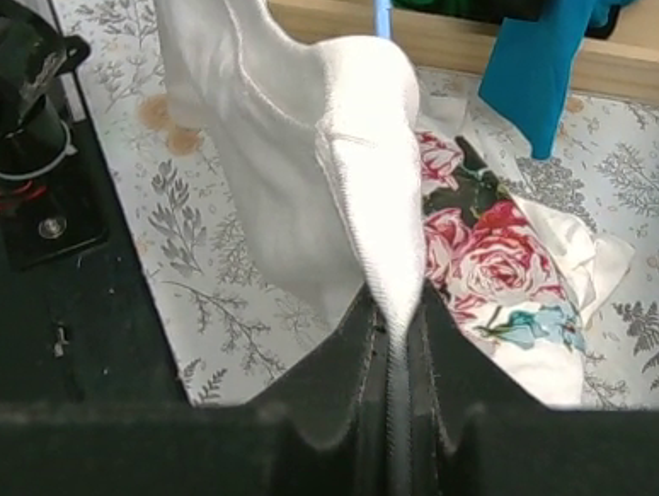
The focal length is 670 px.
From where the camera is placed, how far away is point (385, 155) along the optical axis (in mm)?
131

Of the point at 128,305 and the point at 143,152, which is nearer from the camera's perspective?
the point at 128,305

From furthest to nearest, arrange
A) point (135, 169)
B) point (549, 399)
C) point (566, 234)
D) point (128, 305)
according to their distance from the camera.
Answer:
1. point (135, 169)
2. point (128, 305)
3. point (566, 234)
4. point (549, 399)

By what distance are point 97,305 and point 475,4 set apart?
15.18 inches

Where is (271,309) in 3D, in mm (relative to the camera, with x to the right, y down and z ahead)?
(-40, 43, 489)

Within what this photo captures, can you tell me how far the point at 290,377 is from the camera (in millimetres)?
92

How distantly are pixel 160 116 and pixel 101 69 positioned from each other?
0.084m

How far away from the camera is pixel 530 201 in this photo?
504 millimetres

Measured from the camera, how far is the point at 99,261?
51.7cm

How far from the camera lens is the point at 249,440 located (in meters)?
0.035

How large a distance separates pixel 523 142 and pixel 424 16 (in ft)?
0.452

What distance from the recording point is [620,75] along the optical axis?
55.0 cm

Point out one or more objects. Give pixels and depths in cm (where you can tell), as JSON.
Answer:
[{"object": "rose-print cloth", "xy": [484, 259], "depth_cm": 42.0}, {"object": "t-shirt", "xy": [290, 132]}]

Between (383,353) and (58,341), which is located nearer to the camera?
(383,353)

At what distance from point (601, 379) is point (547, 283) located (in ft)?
0.322

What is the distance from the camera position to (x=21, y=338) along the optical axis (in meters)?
0.488

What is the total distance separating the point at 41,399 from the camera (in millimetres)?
466

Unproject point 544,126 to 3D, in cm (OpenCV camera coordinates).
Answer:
(14.3, -8.1, 43.0)
